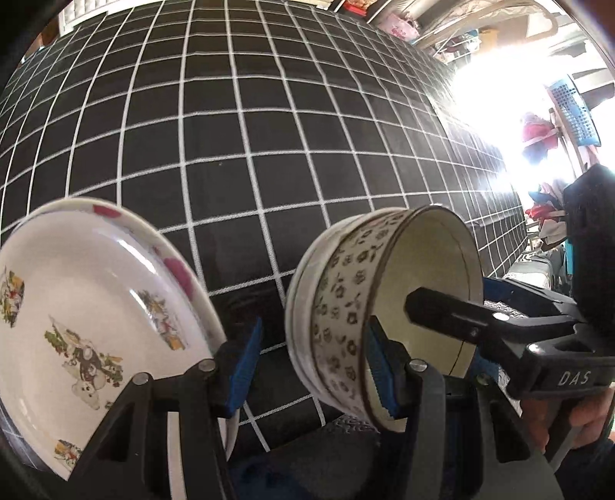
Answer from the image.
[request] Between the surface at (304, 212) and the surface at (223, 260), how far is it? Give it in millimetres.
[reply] 60 mm.
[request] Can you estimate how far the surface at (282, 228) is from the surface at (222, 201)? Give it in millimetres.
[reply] 40 mm.
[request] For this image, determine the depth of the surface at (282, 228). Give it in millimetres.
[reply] 144 mm.
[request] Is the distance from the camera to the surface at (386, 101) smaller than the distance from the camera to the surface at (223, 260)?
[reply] No.
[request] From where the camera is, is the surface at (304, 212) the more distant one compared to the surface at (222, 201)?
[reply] Yes.
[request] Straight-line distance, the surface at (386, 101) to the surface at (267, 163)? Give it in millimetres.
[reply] 178 mm.
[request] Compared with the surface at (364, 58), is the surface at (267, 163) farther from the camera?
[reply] No.
